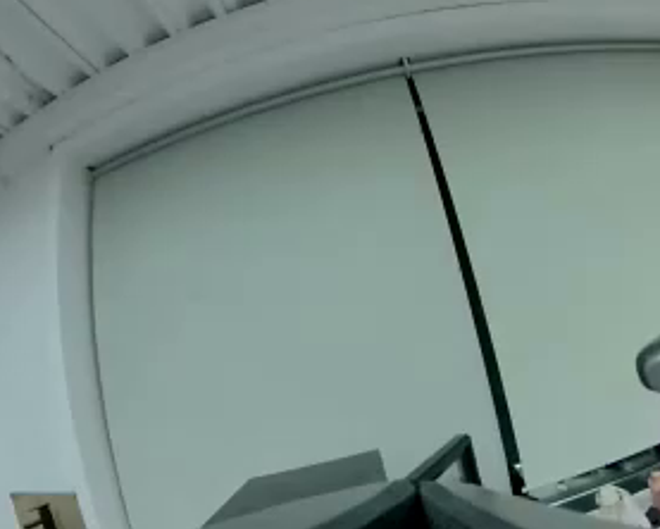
Operator: Less than 1 m from the camera: is that where point (272, 84) is? Return a boolean.
Robot: false
Operator: For my depth test, please say which of point (654, 372) and point (437, 277) is the farther object.
Robot: point (437, 277)
Operator: Point (527, 306) is how far from the camera?
Robot: 1.28 m
Operator: What is the depth value of point (546, 39)?
Robot: 1.50 m
Operator: Guess how far point (179, 72) is from the lens.
Robot: 1.62 m
